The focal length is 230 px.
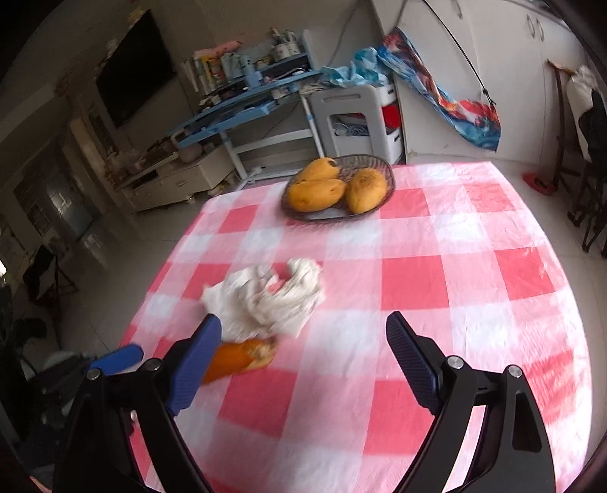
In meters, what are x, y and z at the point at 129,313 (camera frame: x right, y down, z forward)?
(-0.940, 0.323, 0.976)

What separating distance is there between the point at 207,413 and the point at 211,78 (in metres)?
1.538

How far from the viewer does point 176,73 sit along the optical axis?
1122 mm

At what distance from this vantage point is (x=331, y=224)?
260 mm

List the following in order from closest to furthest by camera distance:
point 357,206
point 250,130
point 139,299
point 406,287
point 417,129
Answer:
point 406,287 < point 357,206 < point 417,129 < point 139,299 < point 250,130

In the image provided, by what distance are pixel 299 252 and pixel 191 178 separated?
4.780ft

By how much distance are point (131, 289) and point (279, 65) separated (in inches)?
60.66

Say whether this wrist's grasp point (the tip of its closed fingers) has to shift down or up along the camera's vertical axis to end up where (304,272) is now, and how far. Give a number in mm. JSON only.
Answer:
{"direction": "up", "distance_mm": 22}

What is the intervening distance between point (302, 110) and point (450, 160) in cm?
85.6

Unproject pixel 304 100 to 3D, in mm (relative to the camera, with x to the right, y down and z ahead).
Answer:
(8, -747, 959)

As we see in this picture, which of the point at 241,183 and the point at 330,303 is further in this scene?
the point at 241,183

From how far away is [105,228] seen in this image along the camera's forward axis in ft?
8.256

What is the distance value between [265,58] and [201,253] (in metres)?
1.278

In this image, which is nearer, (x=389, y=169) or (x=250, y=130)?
(x=389, y=169)

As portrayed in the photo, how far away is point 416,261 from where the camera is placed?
0.623ft

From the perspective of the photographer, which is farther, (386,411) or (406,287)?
(406,287)

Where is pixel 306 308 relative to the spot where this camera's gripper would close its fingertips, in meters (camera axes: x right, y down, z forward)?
(0.001, 0.001, 0.031)

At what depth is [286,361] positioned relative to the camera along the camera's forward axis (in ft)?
0.543

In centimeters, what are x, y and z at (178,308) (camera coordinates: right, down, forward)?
(-14.6, 6.3, 24.2)

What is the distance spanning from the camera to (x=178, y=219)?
1532mm

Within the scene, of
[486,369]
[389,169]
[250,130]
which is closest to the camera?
[486,369]

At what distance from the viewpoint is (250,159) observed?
1.597m

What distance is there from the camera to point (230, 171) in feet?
4.948

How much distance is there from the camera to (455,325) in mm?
139

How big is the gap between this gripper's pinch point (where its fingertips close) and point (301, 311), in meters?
0.030

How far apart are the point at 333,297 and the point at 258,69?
4.472ft

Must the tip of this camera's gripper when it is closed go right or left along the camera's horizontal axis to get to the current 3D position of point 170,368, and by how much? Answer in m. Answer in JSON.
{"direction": "left", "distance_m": 0.050}
